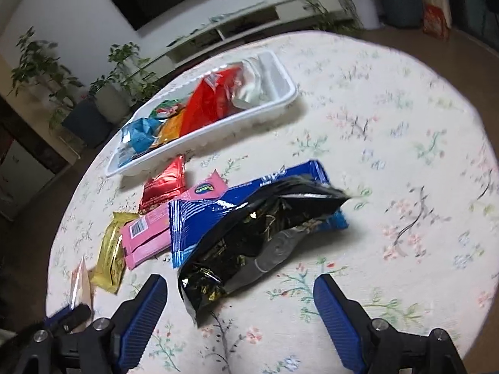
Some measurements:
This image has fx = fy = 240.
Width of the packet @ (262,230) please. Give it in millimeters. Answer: 44 millimeters
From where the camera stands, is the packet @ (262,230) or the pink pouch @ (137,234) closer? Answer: the packet
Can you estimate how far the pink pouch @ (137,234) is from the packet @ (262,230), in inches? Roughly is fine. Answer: 5 inches
